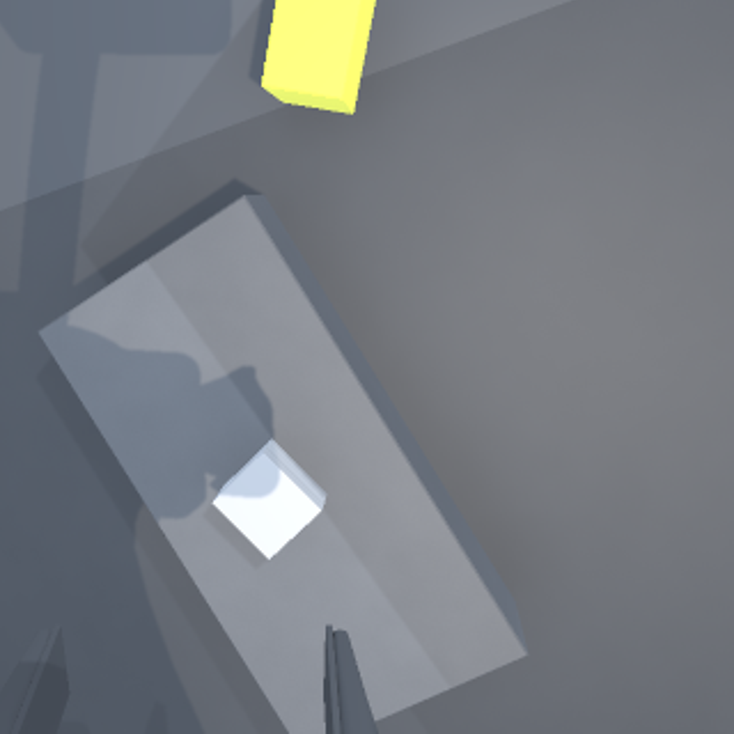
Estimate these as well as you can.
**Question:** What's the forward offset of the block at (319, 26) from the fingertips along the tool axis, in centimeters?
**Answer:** 16.3

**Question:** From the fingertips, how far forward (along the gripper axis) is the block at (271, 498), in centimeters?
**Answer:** 12.0

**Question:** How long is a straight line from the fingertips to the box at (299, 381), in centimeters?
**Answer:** 14.5

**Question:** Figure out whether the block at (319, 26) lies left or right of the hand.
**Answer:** right

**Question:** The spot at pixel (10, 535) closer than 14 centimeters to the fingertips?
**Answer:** No

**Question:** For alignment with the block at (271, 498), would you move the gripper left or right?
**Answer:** right

